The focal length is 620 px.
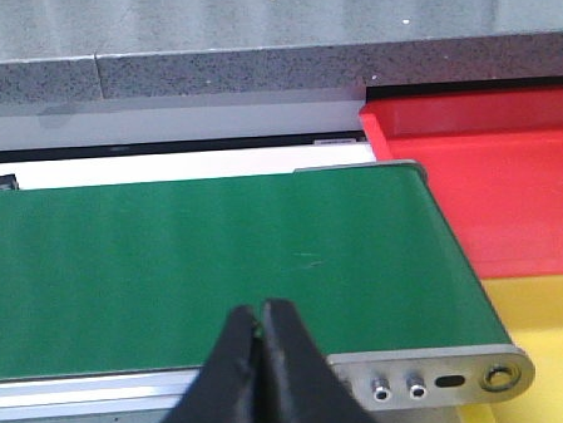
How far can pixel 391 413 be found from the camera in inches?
10.19

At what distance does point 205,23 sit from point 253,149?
0.417ft

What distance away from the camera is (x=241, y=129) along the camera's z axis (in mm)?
551

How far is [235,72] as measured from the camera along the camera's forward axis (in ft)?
1.645

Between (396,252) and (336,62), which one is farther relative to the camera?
(336,62)

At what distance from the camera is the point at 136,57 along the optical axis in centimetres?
49.1

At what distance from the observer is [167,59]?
1.619 feet

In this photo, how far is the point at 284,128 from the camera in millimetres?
552

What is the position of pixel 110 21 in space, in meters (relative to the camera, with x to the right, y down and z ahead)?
(-0.161, -0.179, 0.572)

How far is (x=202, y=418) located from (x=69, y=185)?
0.466 metres

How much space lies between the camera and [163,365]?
24.4 centimetres

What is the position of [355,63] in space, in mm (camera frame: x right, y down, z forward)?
(60, -121, 501)

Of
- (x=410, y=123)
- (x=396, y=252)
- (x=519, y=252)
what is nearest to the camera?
(x=396, y=252)

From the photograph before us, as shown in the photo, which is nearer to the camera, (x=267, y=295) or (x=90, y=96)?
(x=267, y=295)

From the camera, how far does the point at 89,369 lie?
24.4cm

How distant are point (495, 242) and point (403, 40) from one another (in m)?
0.179

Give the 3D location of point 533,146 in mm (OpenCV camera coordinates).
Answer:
(211, -55, 529)

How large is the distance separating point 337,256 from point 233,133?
27.9 centimetres

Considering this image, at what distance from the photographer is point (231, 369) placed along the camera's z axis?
88mm

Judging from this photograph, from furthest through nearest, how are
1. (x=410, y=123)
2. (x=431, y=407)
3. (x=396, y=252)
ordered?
(x=410, y=123), (x=396, y=252), (x=431, y=407)

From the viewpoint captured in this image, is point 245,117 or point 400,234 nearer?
point 400,234

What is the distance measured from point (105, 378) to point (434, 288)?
0.143m

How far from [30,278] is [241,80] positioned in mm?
270
